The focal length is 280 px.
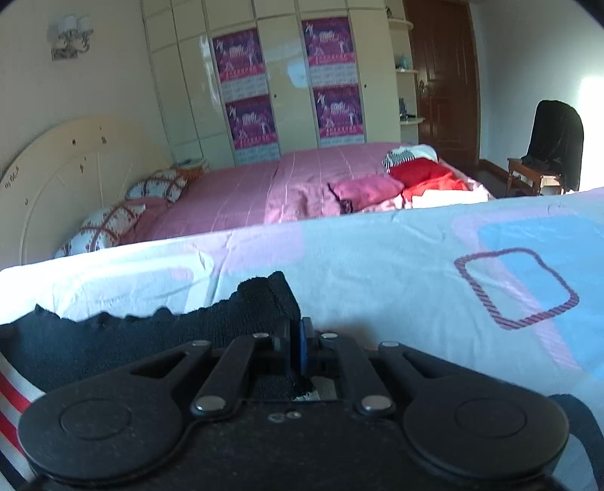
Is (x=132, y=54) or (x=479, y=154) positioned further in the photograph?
(x=479, y=154)

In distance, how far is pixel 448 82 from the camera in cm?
236.6

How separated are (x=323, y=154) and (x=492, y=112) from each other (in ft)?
7.889

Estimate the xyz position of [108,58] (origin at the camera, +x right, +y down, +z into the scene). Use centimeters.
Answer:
(-138.3, -148.0, 130.6)

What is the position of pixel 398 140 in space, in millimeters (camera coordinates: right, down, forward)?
(937, -1137, 2368)

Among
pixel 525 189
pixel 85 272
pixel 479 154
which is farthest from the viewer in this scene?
pixel 479 154

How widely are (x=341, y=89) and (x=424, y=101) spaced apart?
1.126 metres

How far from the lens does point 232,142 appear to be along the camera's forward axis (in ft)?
7.774

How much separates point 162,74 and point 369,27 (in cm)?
186.2

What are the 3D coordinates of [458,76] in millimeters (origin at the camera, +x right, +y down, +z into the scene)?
(1798, -2080, 2301)

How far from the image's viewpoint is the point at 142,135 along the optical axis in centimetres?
184.2

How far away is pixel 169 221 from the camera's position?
128.9 cm

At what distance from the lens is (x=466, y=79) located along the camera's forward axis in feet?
7.581

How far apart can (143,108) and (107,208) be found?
52.27 inches

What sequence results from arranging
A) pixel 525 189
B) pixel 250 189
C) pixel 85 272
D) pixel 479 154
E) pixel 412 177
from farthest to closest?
pixel 479 154 → pixel 525 189 → pixel 250 189 → pixel 412 177 → pixel 85 272

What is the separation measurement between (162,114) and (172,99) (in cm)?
17.8

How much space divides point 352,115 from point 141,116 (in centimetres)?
180.8

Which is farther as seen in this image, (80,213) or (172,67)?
(172,67)

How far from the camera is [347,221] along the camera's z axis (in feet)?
1.160

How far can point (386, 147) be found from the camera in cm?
167.7

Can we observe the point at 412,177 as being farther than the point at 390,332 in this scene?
Yes

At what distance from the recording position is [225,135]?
7.621ft

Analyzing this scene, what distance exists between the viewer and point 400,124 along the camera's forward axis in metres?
2.287
